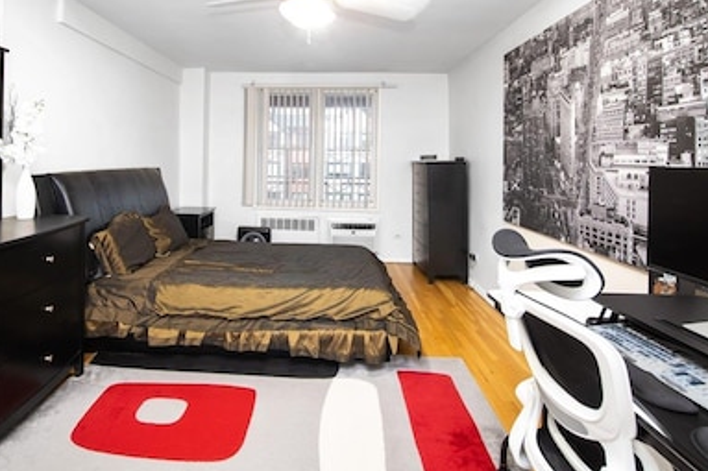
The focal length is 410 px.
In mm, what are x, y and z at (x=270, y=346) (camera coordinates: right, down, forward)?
(-554, 662, 2639)

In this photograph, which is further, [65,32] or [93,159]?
[93,159]

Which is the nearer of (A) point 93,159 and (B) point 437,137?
(A) point 93,159

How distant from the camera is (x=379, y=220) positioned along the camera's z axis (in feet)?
18.0

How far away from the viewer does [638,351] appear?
1.46 m

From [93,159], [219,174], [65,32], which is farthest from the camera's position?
[219,174]

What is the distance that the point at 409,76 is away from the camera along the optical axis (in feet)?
17.1

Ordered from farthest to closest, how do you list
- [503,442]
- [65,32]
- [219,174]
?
[219,174] → [65,32] → [503,442]

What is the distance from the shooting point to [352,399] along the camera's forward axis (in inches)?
96.1

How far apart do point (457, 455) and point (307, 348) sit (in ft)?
3.19

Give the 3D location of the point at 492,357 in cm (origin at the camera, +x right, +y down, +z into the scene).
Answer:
(89, 77, 306)

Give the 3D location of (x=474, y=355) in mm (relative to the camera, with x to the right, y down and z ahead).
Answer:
(773, 769, 3074)

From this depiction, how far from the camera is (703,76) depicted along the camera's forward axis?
1.78 metres

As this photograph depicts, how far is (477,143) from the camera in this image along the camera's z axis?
4404 mm

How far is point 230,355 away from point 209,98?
359 cm

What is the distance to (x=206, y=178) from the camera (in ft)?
16.9

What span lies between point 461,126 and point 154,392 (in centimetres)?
412

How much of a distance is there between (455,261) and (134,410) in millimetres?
3445

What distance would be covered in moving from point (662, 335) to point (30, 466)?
2.47 m

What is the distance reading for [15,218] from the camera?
7.24 ft

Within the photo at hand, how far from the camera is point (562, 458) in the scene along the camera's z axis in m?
1.45

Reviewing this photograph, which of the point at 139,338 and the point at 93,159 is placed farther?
the point at 93,159

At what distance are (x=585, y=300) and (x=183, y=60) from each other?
4.49 m
